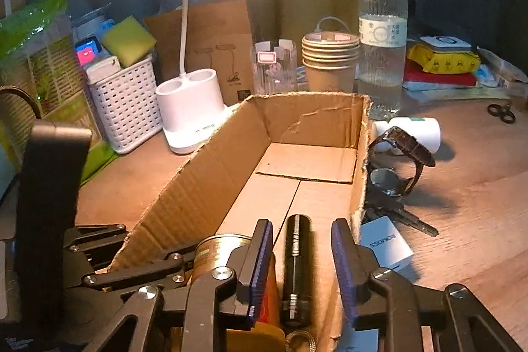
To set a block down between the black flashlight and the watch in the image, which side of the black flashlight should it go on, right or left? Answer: right
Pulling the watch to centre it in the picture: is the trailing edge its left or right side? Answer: right
